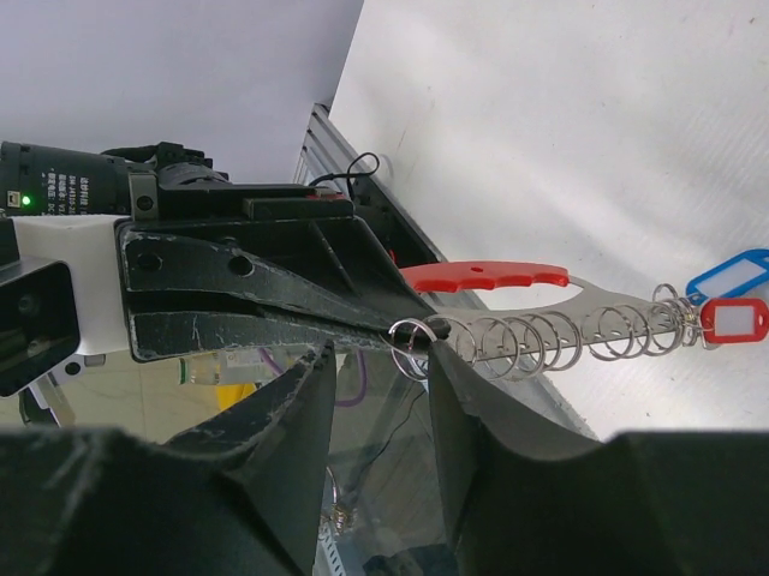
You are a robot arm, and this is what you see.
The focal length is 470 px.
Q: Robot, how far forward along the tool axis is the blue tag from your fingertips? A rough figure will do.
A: 9 centimetres.
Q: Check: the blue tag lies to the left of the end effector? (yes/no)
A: No.
